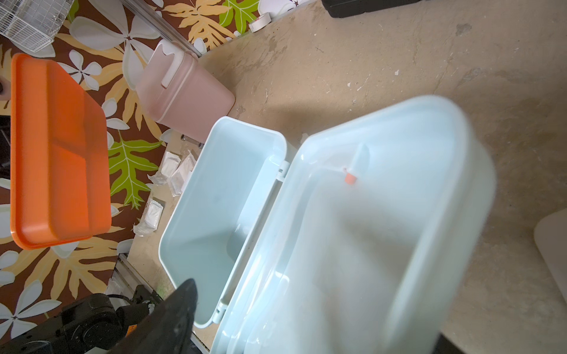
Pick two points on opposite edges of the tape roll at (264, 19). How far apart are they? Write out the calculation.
Real size ≈ 6.2 cm
Edges: (250, 29), (269, 16)
Apparent size = √((269 − 250)² + (29 − 16)²) = 23 px
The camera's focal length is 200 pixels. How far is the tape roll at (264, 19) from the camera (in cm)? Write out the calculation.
Distance from the camera = focal length × real size / apparent size = 200 × 6.2 / 23 = 53.9 cm
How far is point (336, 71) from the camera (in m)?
0.364
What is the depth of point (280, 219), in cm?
19.1
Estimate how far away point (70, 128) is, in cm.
26.7
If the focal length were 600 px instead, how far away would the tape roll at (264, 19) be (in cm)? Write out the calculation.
Distance from the camera = focal length × real size / apparent size = 600 × 6.2 / 23 = 161.7 cm
